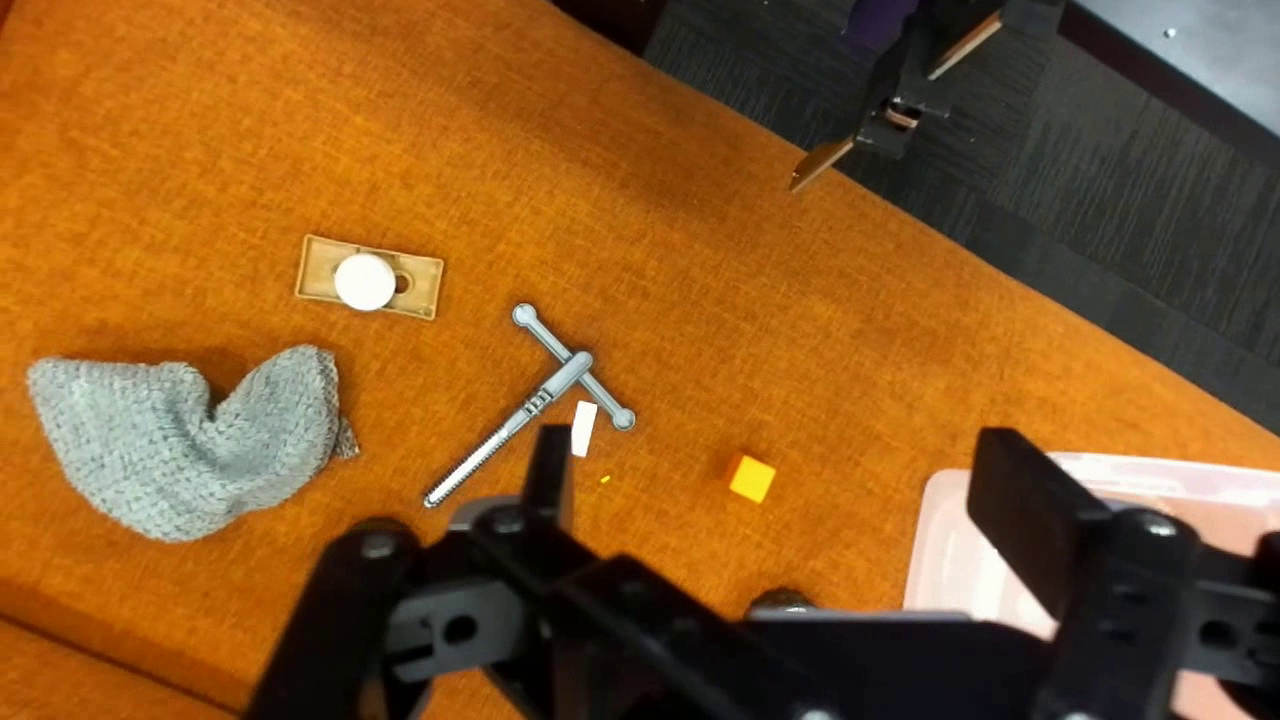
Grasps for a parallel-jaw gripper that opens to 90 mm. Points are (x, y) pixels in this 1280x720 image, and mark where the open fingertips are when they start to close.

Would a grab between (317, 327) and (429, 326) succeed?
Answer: No

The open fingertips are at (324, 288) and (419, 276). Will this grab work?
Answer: Yes

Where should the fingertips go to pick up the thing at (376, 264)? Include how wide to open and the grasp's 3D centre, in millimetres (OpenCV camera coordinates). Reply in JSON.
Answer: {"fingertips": [[361, 324], [383, 243]], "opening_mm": 58, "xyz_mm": [-187, -56, 513]}

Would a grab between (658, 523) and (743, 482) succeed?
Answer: No

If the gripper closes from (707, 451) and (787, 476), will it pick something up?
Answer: Yes

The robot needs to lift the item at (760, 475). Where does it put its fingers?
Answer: [[714, 459], [773, 488]]

